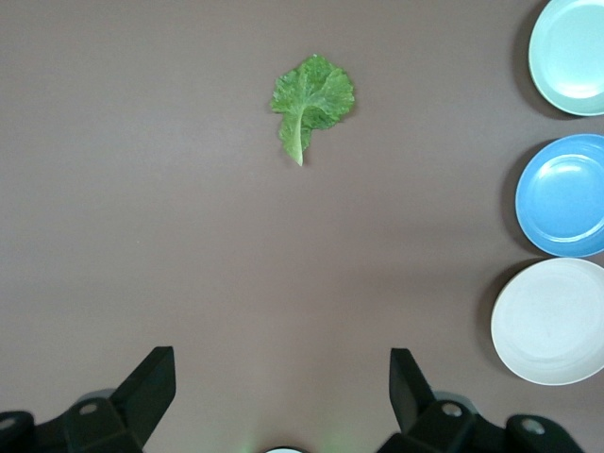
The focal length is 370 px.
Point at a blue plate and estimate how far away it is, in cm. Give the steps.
Location: (561, 184)
Edges: (559, 140), (559, 256)
Span in the image = 256 - 140 = 116 px
Actual span ≈ 19.0 cm
Distance from the camera = focal length × actual span / span in the image = 370 × 19.0 / 116 = 60.6 cm
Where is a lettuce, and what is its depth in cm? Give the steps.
Location: (313, 96)
Edges: (278, 133), (338, 67)
Span in the image = √((338 - 278)² + (133 - 67)²) = 89 px
Actual span ≈ 13.9 cm
Distance from the camera = focal length × actual span / span in the image = 370 × 13.9 / 89 = 57.8 cm
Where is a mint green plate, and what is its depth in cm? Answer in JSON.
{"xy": [567, 38], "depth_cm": 55.9}
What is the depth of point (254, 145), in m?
0.605
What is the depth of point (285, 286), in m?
0.639
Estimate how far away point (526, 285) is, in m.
0.616
